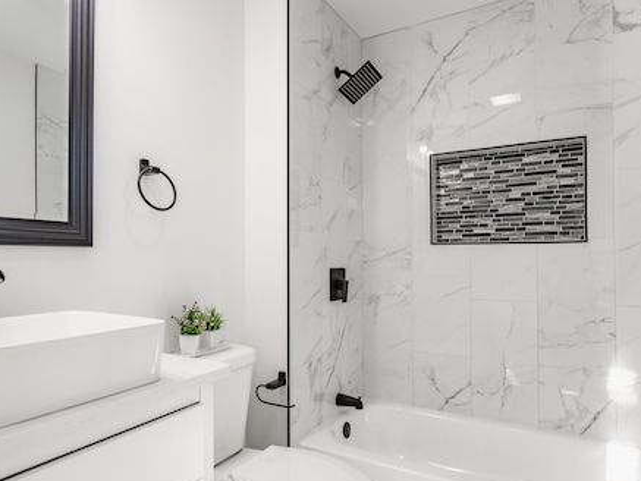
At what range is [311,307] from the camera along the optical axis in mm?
2253

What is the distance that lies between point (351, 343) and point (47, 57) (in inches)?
75.3

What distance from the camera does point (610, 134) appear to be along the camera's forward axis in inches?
86.9

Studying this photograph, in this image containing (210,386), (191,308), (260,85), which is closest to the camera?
(210,386)

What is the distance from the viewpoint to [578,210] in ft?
7.33

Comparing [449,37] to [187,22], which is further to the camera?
[449,37]

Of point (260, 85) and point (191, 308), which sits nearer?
point (191, 308)

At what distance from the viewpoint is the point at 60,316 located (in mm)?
1286

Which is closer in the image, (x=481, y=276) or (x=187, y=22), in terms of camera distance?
(x=187, y=22)

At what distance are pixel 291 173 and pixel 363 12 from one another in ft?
3.48

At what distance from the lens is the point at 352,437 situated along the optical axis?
2410 millimetres

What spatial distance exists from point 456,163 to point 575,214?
1.98ft

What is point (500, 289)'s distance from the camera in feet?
7.90

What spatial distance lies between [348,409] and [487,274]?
3.23 ft

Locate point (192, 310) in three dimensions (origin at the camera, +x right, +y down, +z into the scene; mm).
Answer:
(-476, 259, 1766)

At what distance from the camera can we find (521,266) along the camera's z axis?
237 cm

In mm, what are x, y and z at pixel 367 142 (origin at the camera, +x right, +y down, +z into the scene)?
(265, -557, 2796)

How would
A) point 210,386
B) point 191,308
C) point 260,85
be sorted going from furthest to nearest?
1. point 260,85
2. point 191,308
3. point 210,386

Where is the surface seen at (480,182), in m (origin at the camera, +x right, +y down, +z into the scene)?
(0.79, -0.29, 2.46)

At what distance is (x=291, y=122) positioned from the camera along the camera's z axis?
214 centimetres

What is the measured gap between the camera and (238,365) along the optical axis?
179 cm

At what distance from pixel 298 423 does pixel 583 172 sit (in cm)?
169

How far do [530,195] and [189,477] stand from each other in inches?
76.3
